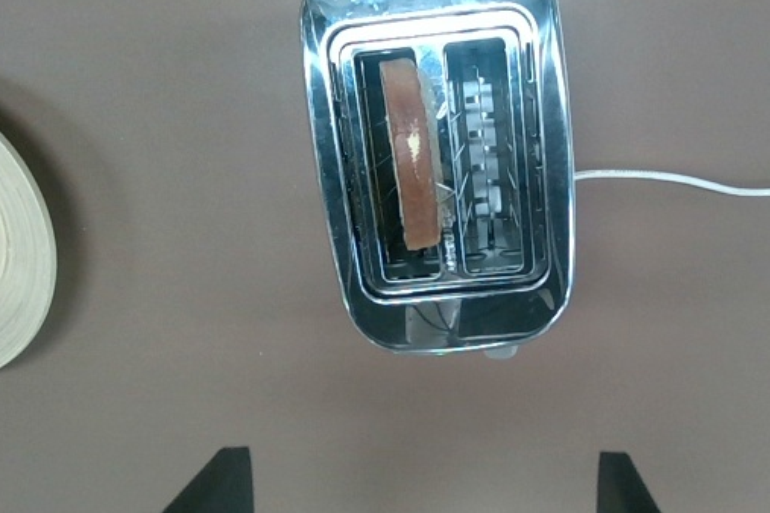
* **forward distance from the fingertips along the gripper's pointing direction to the toaster at column 436, row 143:** 18 centimeters.
* **tool-frame up/down offset to the toaster at column 436, row 143:** 10 centimeters up.
